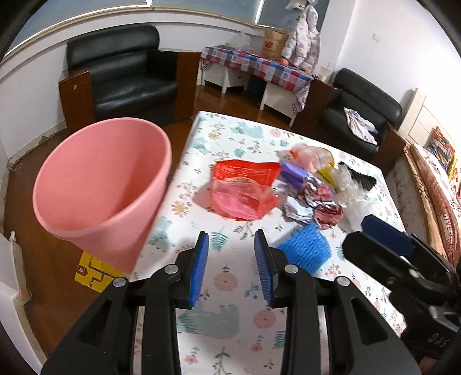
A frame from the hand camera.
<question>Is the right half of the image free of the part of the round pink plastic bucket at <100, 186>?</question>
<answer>yes</answer>
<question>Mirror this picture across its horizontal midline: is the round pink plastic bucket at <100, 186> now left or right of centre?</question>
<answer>left</answer>
